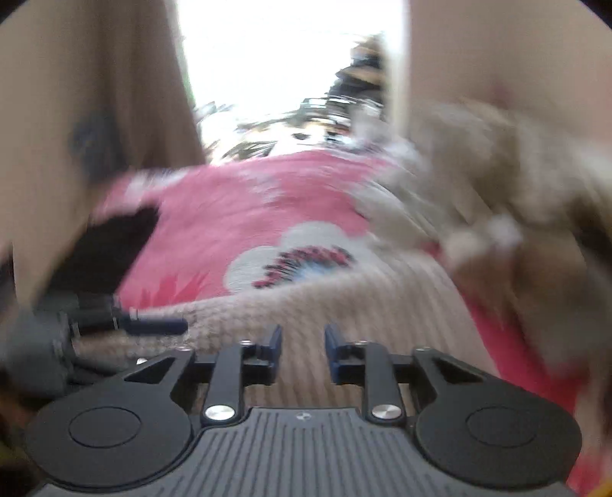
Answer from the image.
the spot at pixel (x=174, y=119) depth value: 4.2 feet
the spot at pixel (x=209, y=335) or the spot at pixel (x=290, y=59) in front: the spot at pixel (x=209, y=335)
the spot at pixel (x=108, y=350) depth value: 0.7 feet
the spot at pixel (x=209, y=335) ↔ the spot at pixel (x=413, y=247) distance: 0.9 feet
